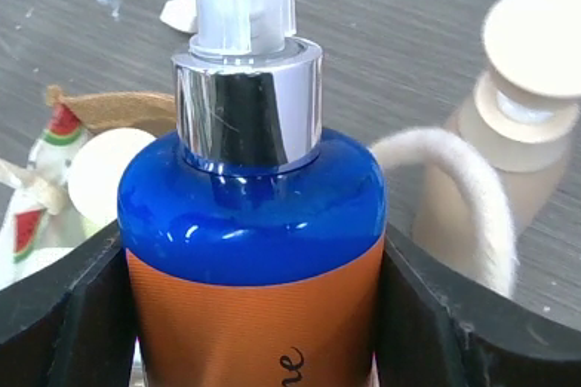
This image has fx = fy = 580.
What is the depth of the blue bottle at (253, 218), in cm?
11.2
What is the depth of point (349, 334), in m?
0.115
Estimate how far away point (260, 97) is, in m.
0.102
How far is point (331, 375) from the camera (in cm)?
11.6
